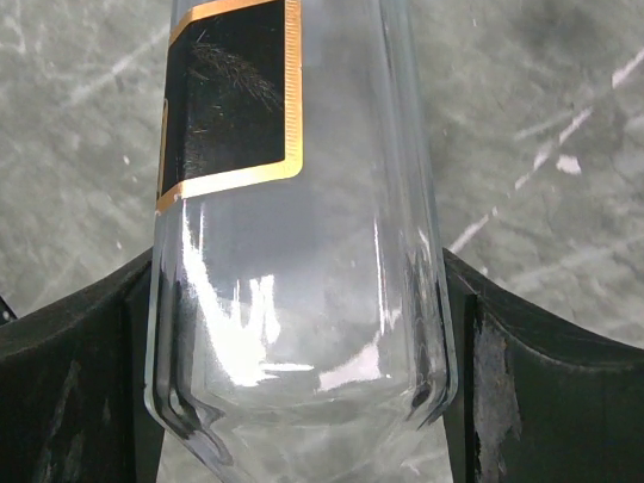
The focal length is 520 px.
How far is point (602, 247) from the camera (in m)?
0.200
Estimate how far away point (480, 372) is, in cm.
10.5
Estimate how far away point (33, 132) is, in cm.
28.5
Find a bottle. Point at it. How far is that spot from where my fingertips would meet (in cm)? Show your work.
Where the fingertips would meet: at (311, 259), depth ~ 14.9 cm
Bottle: at (302, 352), depth ~ 10.0 cm
Ahead = object depth - fingertip depth = 10.0 - 14.9 = -4.9 cm
Right of the fingertips ~ 0.0 cm
Down from the fingertips ~ 1.2 cm
Distance = sqrt(ahead**2 + right**2 + down**2) = sqrt((-4.9)**2 + 0.0**2 + 1.2**2) = 5.0 cm
